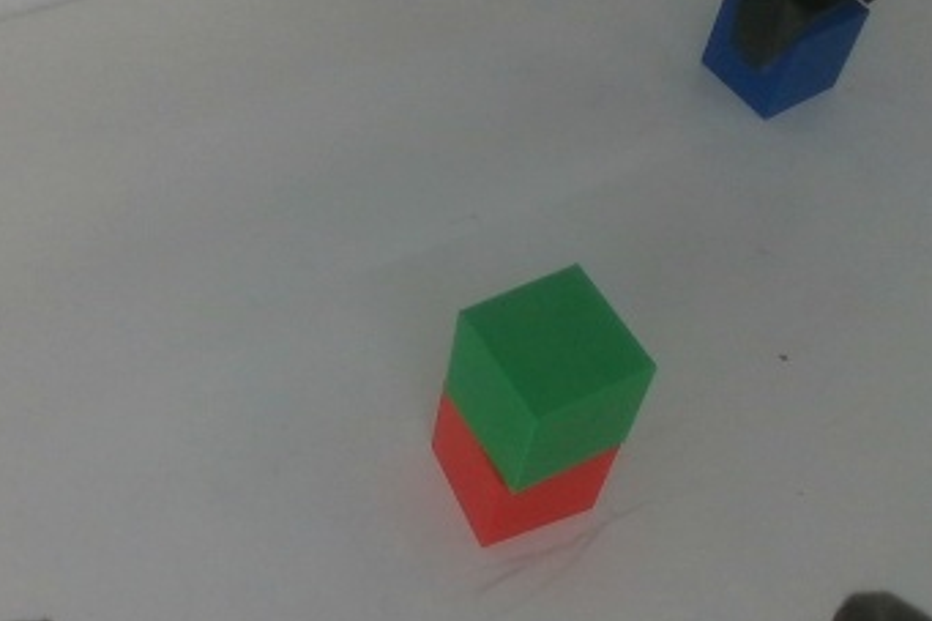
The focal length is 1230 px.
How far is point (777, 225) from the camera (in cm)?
59.5
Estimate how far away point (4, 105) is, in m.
0.611
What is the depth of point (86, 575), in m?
0.475
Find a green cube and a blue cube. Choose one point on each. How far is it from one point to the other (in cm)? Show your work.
Green cube: at (550, 365), depth ≈ 40.5 cm
Blue cube: at (799, 72), depth ≈ 61.7 cm
Offset in the image plane ≈ 20.7 cm
Depth offset = 61.7 − 40.5 = 21.2 cm
Distance = √(offset in the image plane² + depth offset²) = √(20.7² + 21.2²) = 29.6 cm
